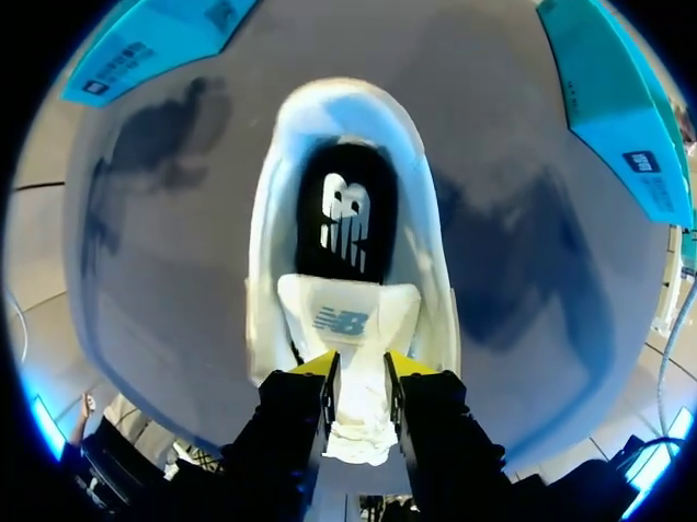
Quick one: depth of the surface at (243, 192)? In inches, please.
The depth is 7.0 in.
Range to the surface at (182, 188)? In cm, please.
Roughly 18.1 cm from the viewpoint.
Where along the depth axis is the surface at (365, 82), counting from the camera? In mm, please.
153 mm or so.
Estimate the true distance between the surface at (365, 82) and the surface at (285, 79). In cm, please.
Just about 7.3 cm.
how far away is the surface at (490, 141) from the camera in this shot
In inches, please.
6.2 in.
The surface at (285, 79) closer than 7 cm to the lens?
No
